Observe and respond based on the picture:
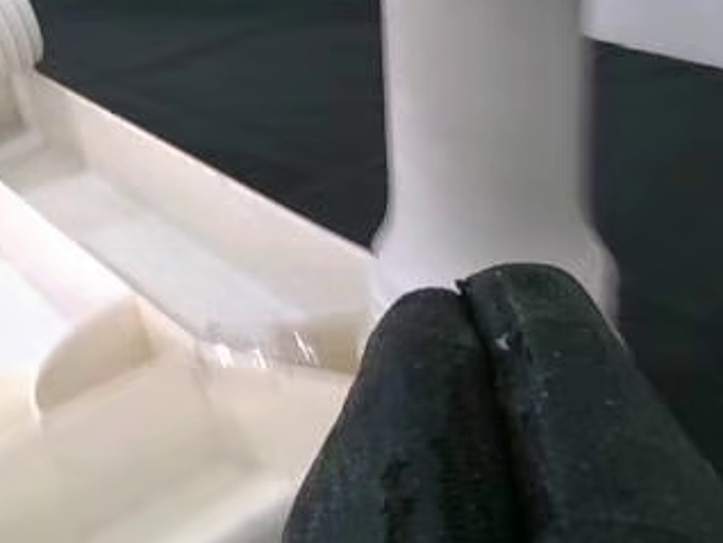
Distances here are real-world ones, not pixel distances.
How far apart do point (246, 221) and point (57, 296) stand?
61 mm

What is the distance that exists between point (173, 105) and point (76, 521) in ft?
0.930

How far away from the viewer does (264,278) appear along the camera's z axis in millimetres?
284

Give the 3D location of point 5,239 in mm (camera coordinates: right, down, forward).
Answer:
(-119, -11, 316)

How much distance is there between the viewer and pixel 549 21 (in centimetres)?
14.4

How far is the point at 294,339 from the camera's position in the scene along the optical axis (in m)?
0.193

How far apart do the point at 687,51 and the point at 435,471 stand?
16.33 inches

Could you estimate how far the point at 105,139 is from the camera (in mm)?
352

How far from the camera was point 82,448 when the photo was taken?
0.192m

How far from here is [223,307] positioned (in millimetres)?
278

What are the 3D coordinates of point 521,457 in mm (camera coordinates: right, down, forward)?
(12, 13, 67)

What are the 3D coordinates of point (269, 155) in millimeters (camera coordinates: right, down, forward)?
(-38, -49, 384)

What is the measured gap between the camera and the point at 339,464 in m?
0.070

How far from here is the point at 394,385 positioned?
7.4cm

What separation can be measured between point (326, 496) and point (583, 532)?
1.9cm

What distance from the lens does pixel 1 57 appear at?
366mm
